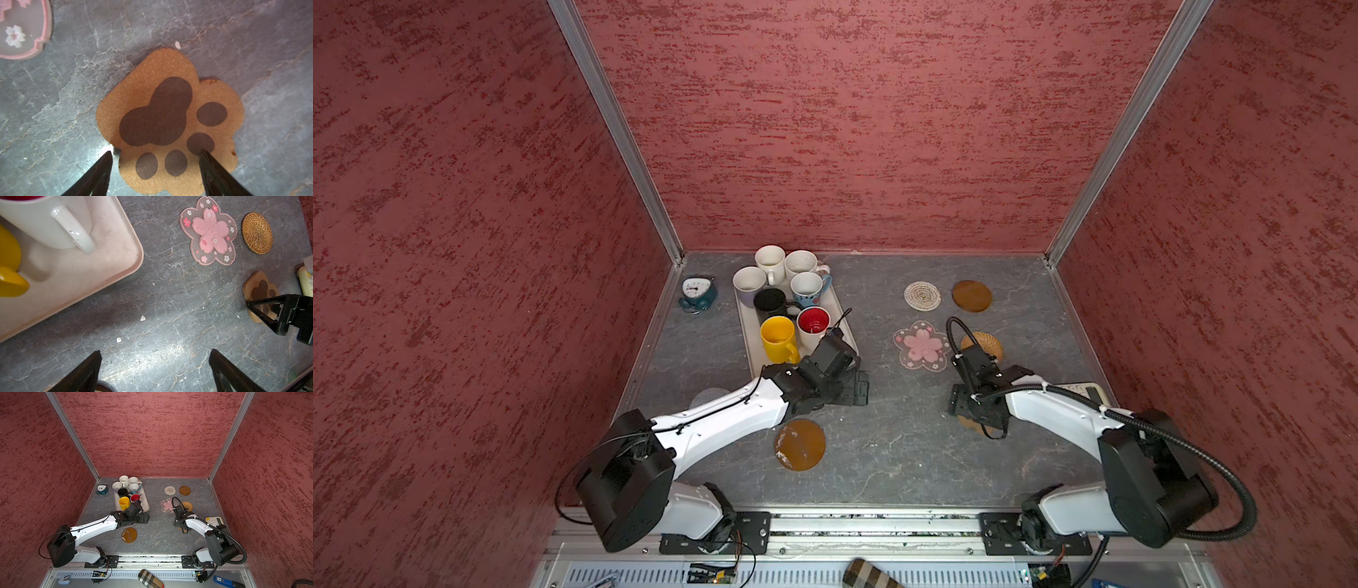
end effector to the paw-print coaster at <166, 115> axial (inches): 0.5
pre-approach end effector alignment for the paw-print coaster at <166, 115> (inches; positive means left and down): (-0.4, -1.3)
